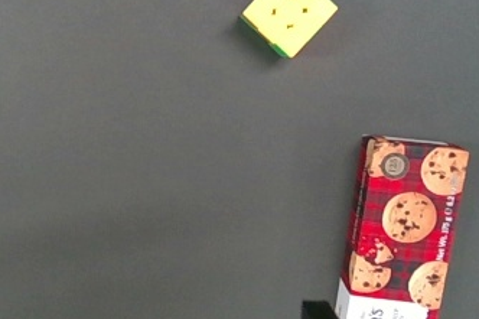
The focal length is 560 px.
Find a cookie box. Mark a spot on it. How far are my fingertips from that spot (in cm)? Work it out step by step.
Where the fingertips would meet: at (132, 311), depth ≈ 15.5 cm
Cookie box: at (411, 178), depth ≈ 49.4 cm
Ahead = object depth − fingertip depth = 49.4 − 15.5 = 33.9 cm
Right of the fingertips ≈ 22.8 cm
Down from the fingertips ≈ -0.2 cm
Total distance = √(ahead² + right² + down²) = √(33.9² + 22.8² + (-0.2)²) = 40.9 cm
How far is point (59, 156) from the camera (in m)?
0.548
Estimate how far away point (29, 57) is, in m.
0.536
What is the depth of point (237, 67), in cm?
52.6
